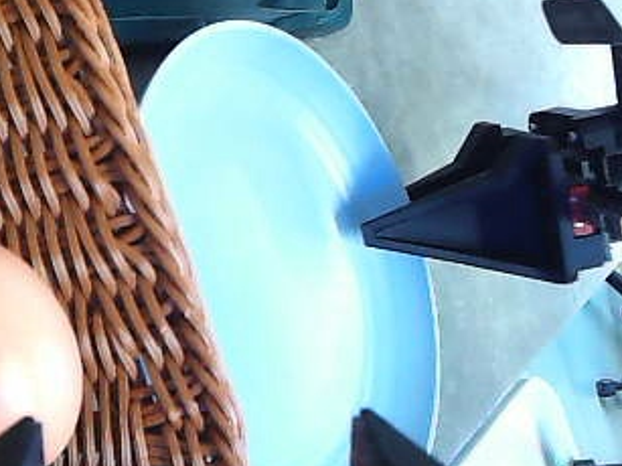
Work out how far the surface at (300, 422) is from the camera's viewpoint. Give it in cm. Round it.
=> 37 centimetres
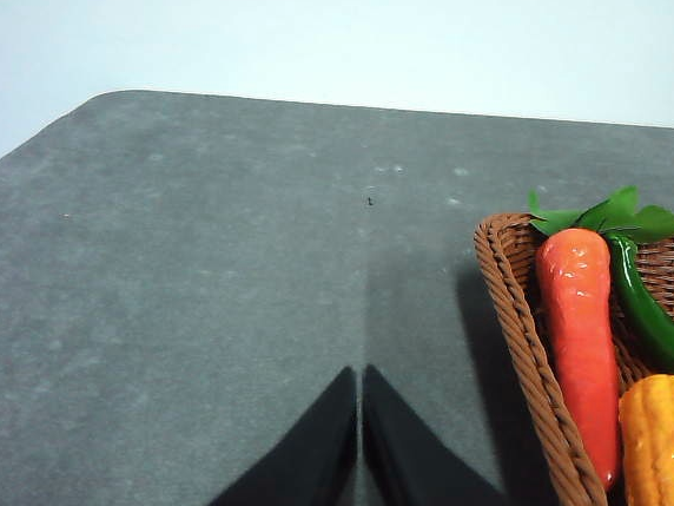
Work out how far the surface at (167, 235) is from the camera's viewpoint. Give it in cm. Round it.
=> 42 centimetres
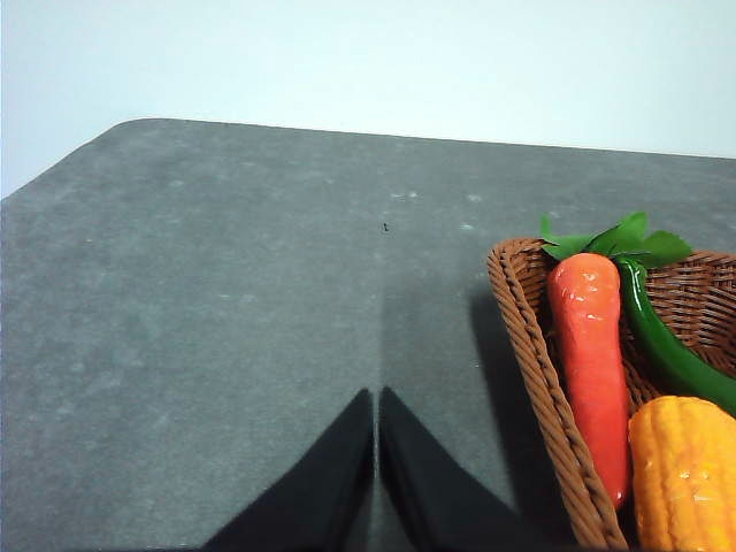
Work out how far the surface at (350, 459) is from the camera's viewpoint. Give it in cm. Round it.
=> 9 centimetres
